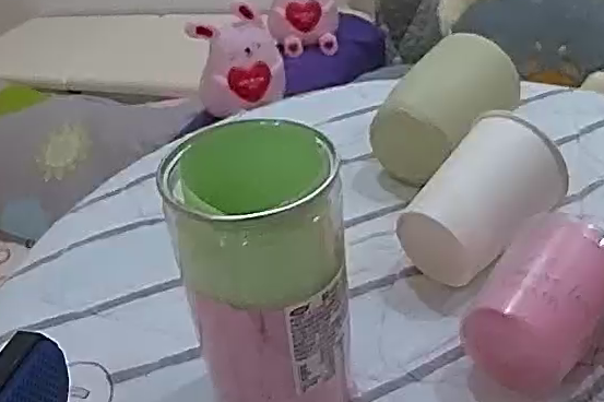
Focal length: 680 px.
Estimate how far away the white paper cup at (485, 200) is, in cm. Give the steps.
Actual size ~ 10.5 cm
Edge pixels: (426, 275), (541, 133)
Size in the image = sqrt((541 - 426)**2 + (275 - 133)**2) = 183 px
Depth = focal length * actual size / size in the image = 680 * 10.5 / 183 = 39.0 cm
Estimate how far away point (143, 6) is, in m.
1.71
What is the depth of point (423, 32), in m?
1.13
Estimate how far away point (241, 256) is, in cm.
23.7
